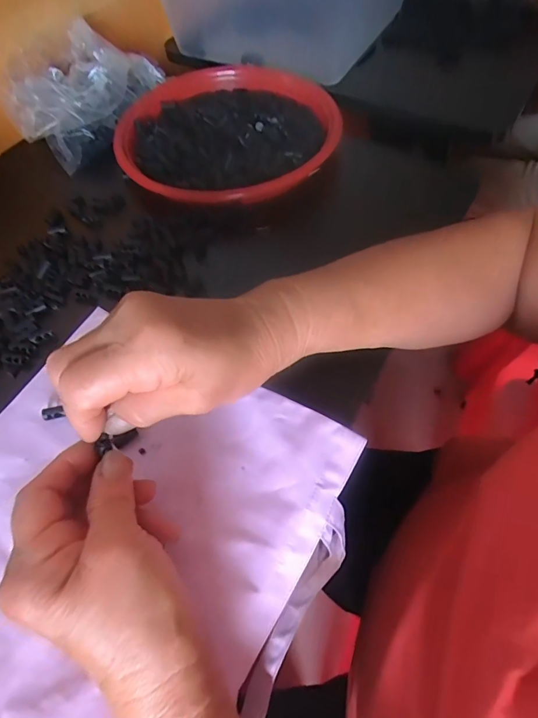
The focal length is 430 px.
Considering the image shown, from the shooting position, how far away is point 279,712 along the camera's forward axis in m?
0.463

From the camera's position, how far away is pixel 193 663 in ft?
0.637

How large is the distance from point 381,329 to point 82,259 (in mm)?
277

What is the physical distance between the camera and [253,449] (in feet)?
0.973

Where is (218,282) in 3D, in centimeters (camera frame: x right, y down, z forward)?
(-4.7, -7.0, 39.7)

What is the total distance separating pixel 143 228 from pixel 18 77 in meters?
0.236

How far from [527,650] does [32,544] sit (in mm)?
222

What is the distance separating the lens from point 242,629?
244 mm

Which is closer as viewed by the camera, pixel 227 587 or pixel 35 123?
pixel 227 587

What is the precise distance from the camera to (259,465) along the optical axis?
291 millimetres

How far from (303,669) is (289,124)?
0.938 m

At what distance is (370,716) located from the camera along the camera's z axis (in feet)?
0.929

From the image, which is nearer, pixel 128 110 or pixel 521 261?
pixel 521 261

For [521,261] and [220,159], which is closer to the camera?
[521,261]

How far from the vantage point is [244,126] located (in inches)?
17.62

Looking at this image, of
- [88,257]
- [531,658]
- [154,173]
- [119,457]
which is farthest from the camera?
[154,173]

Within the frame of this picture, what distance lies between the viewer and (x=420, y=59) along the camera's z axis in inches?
23.46

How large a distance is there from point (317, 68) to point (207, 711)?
2.605ft

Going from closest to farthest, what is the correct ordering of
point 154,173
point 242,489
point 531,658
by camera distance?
point 531,658 < point 242,489 < point 154,173

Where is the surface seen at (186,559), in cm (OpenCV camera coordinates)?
(-5.0, 12.1, 26.1)

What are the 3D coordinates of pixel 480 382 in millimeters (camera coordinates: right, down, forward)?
(524, 59, 1073)

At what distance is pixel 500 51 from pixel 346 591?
701mm

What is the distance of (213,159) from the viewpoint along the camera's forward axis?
42.7cm
